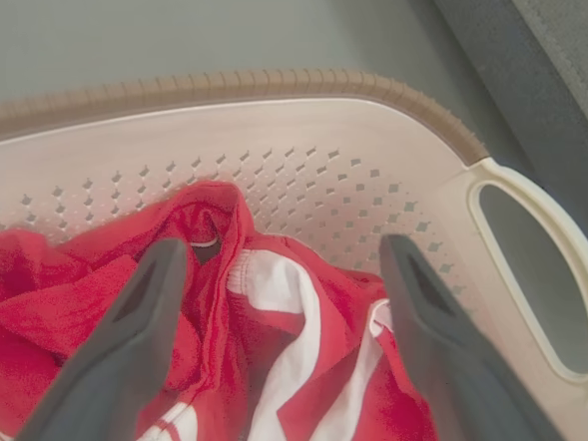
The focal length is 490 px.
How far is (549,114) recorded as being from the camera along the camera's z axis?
35.0 cm

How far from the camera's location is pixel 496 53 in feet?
1.225

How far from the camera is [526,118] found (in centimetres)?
36.5

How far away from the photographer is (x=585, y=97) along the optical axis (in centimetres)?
32.5

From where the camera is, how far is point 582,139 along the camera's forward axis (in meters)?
0.333
